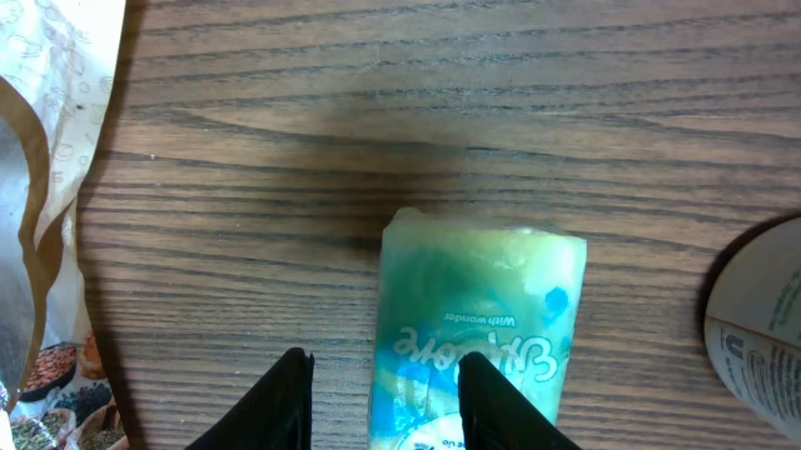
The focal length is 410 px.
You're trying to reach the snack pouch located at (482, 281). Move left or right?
Right.
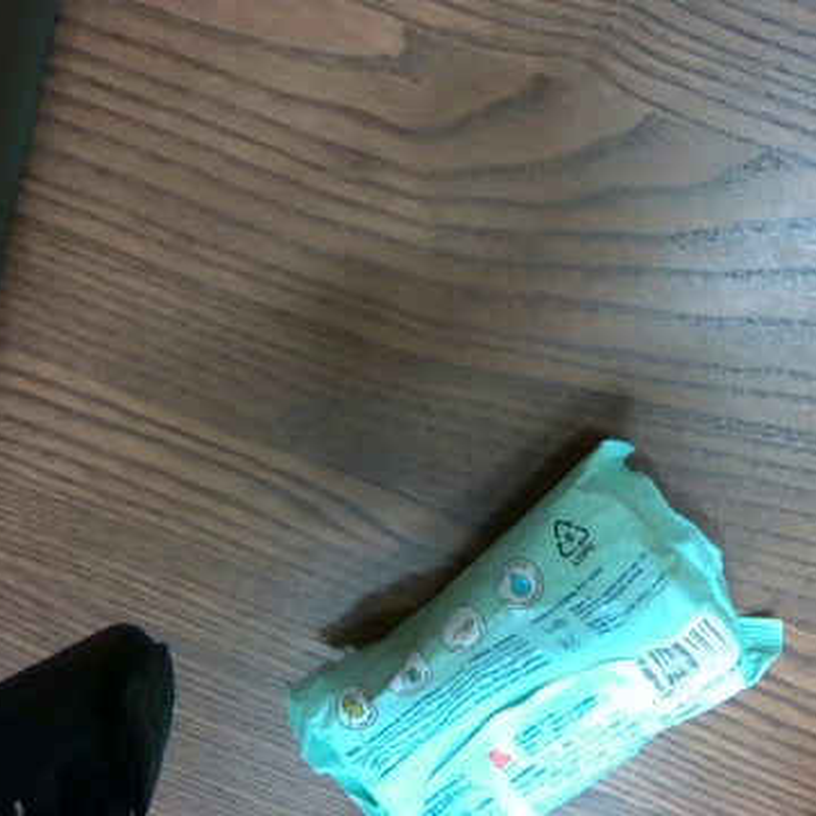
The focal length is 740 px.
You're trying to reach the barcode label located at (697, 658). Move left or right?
Right.
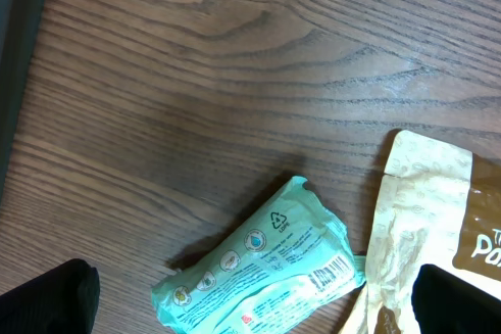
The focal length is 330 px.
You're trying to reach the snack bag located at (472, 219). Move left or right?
Right.
